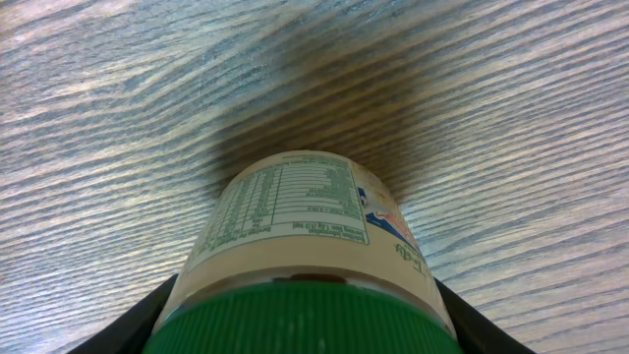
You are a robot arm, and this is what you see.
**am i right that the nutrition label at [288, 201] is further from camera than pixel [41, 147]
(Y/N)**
N

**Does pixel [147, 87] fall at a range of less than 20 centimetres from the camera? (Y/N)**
Y

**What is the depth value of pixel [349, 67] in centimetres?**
About 9.8 centimetres.

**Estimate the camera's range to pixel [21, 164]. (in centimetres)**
Maybe 11.5 centimetres.

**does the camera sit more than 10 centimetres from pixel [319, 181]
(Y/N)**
N

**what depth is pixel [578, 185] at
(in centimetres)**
That's 11.2 centimetres.

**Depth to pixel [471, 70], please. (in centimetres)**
Depth: 9.7 centimetres.

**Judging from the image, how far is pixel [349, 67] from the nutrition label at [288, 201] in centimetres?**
It's about 4.8 centimetres.

